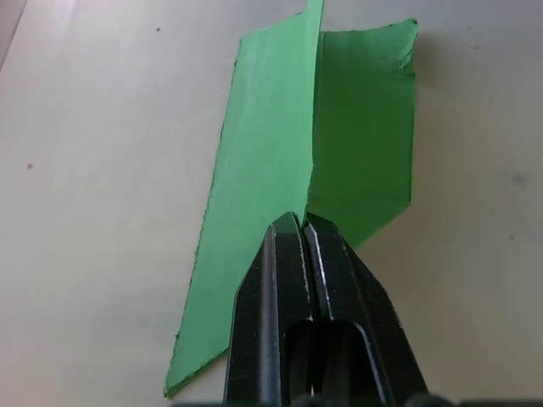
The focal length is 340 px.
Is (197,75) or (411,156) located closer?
(411,156)

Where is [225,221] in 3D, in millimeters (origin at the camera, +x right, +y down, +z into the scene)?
(-18, 7, 126)

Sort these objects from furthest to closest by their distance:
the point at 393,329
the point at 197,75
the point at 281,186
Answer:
the point at 197,75, the point at 281,186, the point at 393,329

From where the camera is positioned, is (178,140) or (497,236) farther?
(178,140)

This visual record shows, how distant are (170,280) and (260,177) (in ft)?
0.165

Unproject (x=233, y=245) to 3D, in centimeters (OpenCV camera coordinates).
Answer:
(-1.4, 1.5, 12.0)

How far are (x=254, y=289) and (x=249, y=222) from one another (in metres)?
0.054

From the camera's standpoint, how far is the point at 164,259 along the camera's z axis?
12.7 cm

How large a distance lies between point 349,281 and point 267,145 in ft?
0.257

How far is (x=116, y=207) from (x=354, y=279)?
11.6 cm

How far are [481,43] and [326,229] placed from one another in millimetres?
91

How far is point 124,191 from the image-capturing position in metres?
0.146

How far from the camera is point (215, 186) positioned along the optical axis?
5.27 inches

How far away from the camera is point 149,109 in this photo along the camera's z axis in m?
0.160

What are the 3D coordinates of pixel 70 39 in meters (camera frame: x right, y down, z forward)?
(-0.120, -0.097, 0.196)

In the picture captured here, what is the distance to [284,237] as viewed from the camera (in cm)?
7.6

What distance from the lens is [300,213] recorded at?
92 millimetres

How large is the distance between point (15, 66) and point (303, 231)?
222mm

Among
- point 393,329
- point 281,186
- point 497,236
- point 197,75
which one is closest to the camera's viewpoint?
point 393,329

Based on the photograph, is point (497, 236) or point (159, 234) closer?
point (497, 236)

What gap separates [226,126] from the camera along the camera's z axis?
0.144 meters

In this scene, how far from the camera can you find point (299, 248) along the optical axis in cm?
7.3

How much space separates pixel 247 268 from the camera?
112mm
